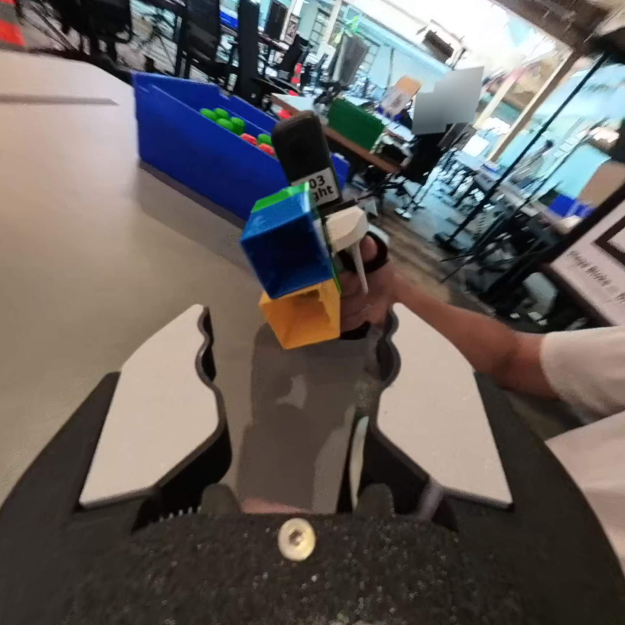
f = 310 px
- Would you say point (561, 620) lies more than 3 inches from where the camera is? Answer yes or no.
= No
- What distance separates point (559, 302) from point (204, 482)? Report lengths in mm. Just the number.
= 3169
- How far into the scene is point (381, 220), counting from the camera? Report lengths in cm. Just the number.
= 338.7
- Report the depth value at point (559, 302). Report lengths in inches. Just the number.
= 99.6
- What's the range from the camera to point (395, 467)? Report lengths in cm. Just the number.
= 6.7
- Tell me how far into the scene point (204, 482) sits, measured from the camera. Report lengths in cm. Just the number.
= 6.7
